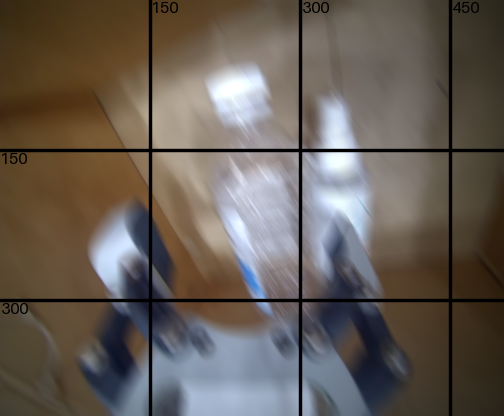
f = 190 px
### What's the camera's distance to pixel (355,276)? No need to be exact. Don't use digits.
eight centimetres

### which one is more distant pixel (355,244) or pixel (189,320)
pixel (355,244)

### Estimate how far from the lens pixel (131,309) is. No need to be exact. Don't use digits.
seven centimetres

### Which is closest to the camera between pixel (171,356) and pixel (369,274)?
pixel (171,356)

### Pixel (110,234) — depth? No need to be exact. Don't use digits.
nine centimetres

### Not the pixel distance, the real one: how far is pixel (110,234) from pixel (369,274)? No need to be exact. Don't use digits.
twelve centimetres

